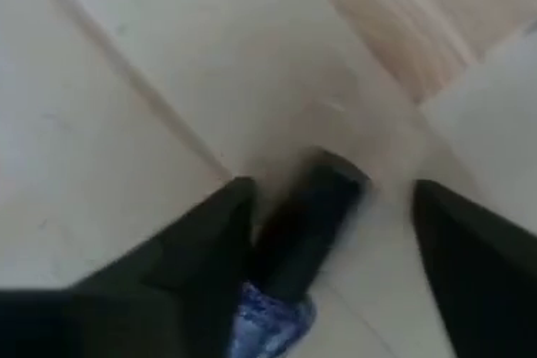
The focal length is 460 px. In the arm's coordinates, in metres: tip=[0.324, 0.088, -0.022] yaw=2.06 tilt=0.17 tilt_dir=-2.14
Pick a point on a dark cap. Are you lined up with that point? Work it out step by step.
Dark cap: pixel (311, 217)
Spot straight below the gripper: (332, 196)
Offset right in the picture ~ -0.005 m
Offset up in the picture ~ 0.001 m
Picture right, in the arm's axes = (cos(yaw), sin(yaw)) = (cos(2.06), sin(2.06)) = (-0.470, 0.883)
Picture up, in the arm's axes = (-sin(yaw), cos(yaw)) = (-0.883, -0.470)
Move = offset right * picture right + offset up * picture up = -0.005 * (-0.470, 0.883) + 0.001 * (-0.883, -0.470) = (0.001, -0.005) m
Target = tip + move = (0.324, 0.088) + (0.001, -0.005) = (0.325, 0.083) m
Length of the move = sqrt(0.001**2 + (-0.005)**2) = 0.005 m
Lined up (within 0.02 m)? 0.005 < 0.02, so yes
